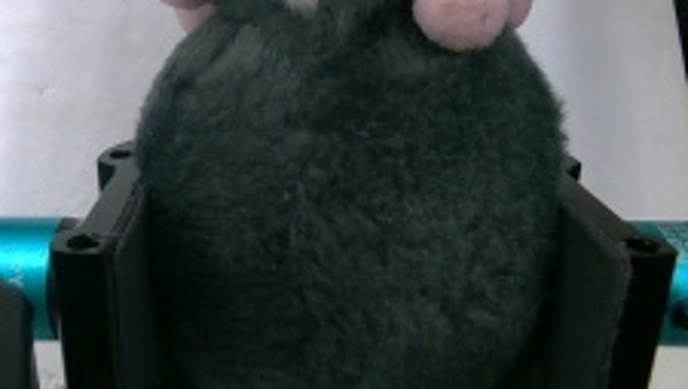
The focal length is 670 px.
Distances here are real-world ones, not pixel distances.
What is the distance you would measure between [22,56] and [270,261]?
0.193 meters

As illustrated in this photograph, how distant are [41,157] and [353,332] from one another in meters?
0.181

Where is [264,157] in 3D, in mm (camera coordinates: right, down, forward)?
(-8, -4, 66)

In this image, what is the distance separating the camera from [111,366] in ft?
0.216

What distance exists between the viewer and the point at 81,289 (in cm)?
6.5

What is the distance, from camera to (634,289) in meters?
0.068

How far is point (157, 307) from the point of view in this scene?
0.247ft

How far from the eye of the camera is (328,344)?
0.224 feet

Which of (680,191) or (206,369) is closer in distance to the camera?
(206,369)

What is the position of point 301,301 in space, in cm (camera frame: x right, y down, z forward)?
(-0.4, 1.1, 6.7)

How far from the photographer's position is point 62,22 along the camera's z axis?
0.730 feet

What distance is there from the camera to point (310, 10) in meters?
0.069

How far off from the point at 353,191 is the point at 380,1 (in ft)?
0.065

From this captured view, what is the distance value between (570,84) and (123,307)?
0.201 metres

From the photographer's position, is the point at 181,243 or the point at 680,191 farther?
the point at 680,191

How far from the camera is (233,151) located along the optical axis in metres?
0.067

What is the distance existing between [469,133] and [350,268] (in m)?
0.018

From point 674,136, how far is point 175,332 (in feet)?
0.682

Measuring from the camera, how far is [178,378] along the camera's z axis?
78 millimetres

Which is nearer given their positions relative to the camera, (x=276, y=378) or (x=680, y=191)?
(x=276, y=378)

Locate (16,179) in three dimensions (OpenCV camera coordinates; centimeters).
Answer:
(-11.0, -0.5, 21.2)
